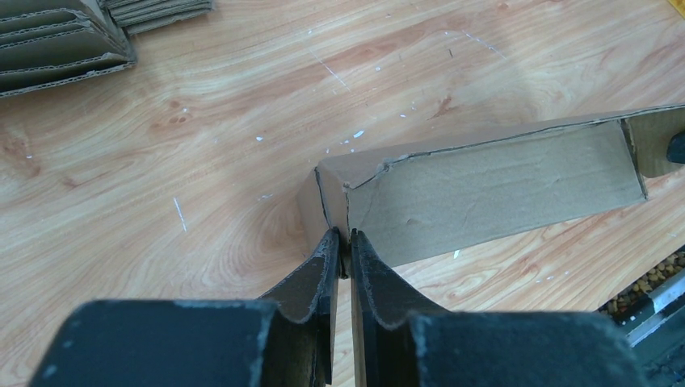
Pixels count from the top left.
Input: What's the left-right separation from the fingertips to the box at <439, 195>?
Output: Looks like 0.044 meters to the right.
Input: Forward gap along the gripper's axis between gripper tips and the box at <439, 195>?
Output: Approx. 0.024 meters.
